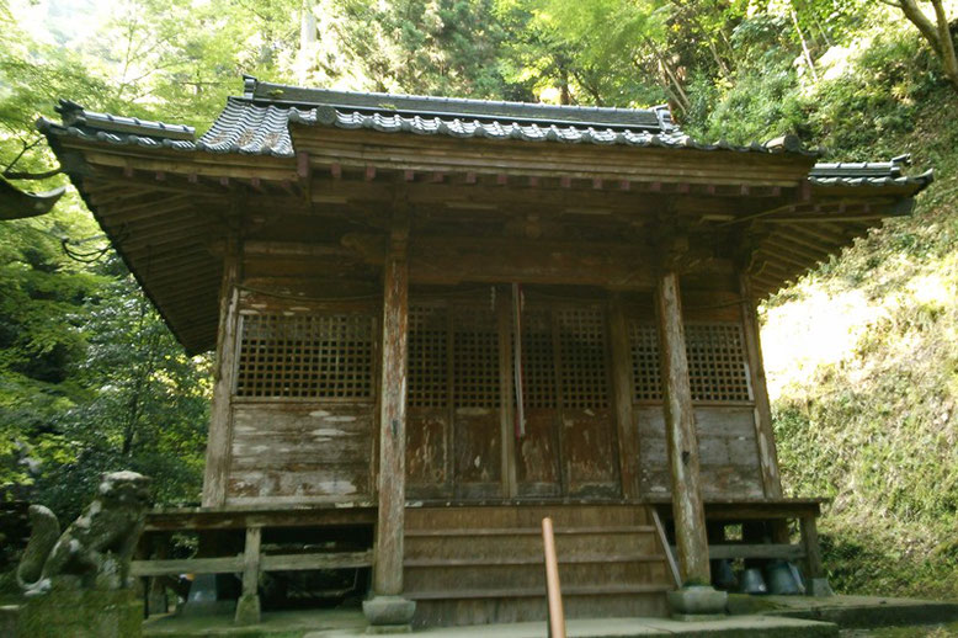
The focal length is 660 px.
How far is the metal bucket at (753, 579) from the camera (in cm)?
728.9
